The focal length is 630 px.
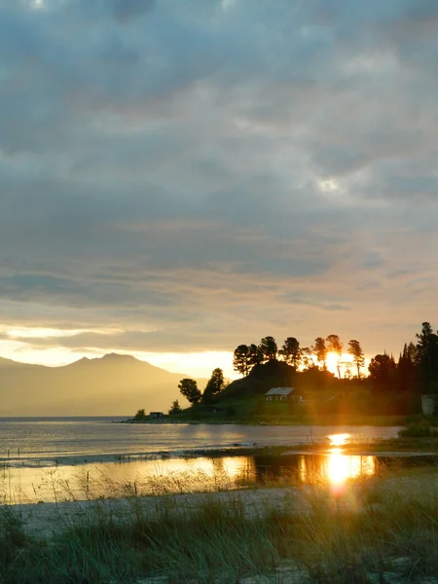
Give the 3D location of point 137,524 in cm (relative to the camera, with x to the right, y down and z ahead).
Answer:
(-156, 446, 1202)

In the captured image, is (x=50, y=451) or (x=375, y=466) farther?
(x=50, y=451)

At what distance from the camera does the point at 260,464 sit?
43.0 metres

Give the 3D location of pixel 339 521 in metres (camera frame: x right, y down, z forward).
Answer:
(2.21, 4.21, 11.48)

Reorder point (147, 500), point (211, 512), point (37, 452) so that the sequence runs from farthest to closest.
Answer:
point (37, 452), point (147, 500), point (211, 512)

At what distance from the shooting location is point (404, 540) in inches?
388

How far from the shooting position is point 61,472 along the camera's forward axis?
38.2 meters

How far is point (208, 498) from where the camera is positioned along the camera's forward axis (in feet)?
43.6

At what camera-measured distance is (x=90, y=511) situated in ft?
50.2

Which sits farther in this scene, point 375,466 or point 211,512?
point 375,466

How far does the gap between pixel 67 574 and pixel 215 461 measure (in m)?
38.8

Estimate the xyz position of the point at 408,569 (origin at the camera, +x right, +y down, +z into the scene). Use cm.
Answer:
(264, 388, 873)

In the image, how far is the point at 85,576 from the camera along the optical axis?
338 inches

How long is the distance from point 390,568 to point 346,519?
2.93 meters

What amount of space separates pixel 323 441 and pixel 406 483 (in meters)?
56.8

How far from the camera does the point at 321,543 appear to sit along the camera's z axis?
9.40 metres

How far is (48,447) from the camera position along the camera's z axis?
66812 millimetres

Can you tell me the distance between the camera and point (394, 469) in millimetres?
32594

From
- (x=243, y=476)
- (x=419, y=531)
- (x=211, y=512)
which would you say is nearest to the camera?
(x=419, y=531)

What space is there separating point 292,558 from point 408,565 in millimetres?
1733

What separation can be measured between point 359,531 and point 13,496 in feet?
59.8

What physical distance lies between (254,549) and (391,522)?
348cm

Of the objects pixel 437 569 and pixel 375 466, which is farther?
pixel 375 466
